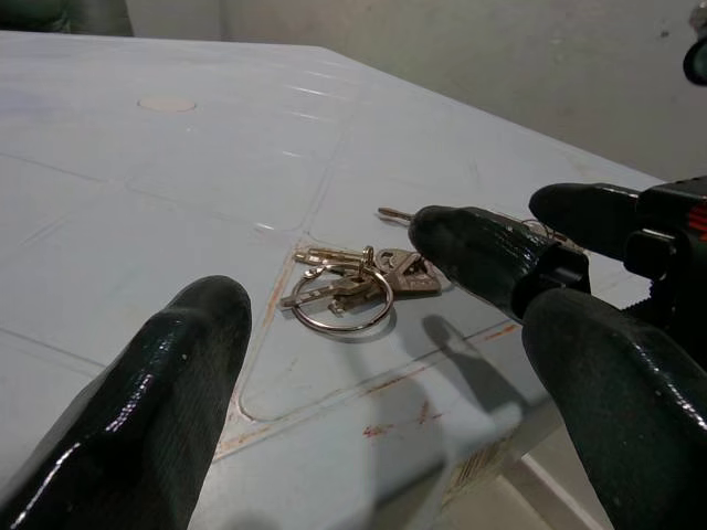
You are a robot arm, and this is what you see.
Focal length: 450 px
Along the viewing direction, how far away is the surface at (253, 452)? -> Roughly 122 mm.
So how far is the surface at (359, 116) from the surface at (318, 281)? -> ~288 mm
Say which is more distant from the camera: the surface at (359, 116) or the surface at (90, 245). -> It's the surface at (359, 116).
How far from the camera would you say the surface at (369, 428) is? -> I'd say 134 mm.
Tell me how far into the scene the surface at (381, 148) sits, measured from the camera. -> Around 356 mm.
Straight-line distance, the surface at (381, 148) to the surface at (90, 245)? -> I get 228 mm.
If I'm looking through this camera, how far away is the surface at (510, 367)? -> 166 mm from the camera.
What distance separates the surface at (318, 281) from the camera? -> Somewhere near 190 mm.
